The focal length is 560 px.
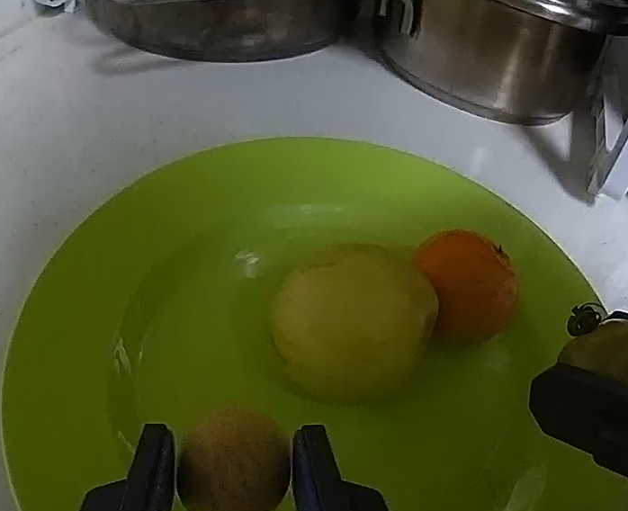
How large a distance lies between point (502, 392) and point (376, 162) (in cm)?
11.3

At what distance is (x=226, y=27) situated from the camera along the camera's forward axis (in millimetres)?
304

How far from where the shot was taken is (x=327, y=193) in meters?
0.23

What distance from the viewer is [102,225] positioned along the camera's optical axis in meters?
0.20

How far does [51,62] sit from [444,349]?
290 mm

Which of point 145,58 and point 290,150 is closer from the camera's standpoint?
point 290,150

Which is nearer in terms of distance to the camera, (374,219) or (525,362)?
(525,362)

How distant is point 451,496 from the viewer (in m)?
0.16

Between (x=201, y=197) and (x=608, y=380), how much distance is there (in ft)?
0.54

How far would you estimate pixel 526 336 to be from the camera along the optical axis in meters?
0.20

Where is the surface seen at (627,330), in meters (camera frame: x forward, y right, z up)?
(0.123, 0.080, -0.017)

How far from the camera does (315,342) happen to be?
0.15 m

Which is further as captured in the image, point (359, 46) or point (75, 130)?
point (359, 46)

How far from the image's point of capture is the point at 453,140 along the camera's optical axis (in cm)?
30.1

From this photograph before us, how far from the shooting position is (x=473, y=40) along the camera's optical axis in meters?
0.29

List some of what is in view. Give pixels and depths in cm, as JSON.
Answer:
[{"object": "orange", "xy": [468, 282], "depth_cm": 17.6}, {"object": "yellow-green pear-like fruit", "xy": [352, 324], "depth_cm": 15.1}, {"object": "lime-green plate", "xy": [59, 409], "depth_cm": 14.9}, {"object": "brown kiwi", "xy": [235, 471], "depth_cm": 10.2}]

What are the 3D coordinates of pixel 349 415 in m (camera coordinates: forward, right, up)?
(0.176, 0.012, -0.052)

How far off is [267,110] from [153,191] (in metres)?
0.11
